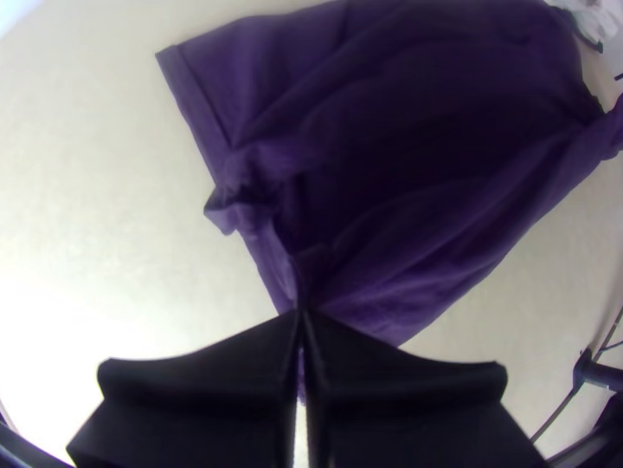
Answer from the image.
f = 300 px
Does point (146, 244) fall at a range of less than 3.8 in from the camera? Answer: no
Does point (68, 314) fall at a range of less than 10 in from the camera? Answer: yes
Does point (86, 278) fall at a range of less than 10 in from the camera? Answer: yes
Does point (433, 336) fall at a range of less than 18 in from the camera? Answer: yes
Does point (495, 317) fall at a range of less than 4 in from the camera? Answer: no
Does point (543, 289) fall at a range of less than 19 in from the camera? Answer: yes
